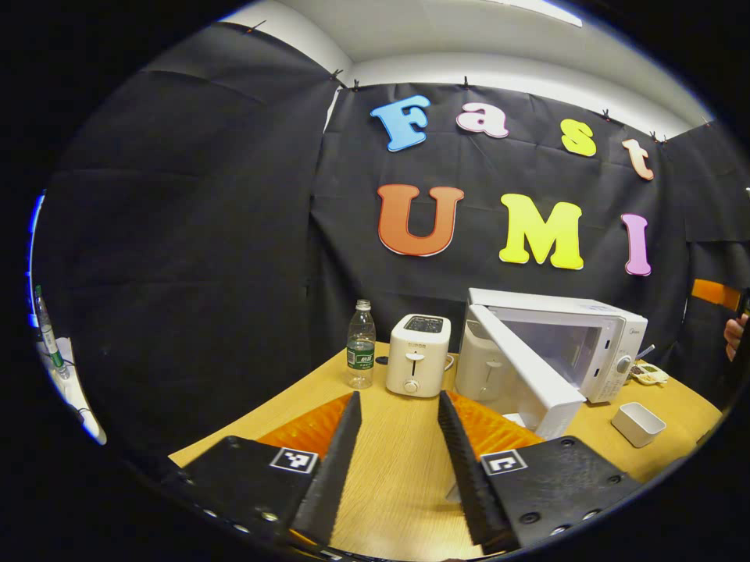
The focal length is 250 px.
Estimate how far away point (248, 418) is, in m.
0.30
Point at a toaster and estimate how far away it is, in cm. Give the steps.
Location: (419, 365)
Endpoints: (391, 351), (448, 360)
Size in pixels = sqrt((448 - 391)**2 + (360 - 351)**2) = 58 px
Physical size ~ 11.2 cm
Distance from the camera = focal length * physical size / size in pixels = 250 * 11.2 / 58 = 48.3 cm
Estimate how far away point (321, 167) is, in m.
0.80
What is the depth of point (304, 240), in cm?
79.7
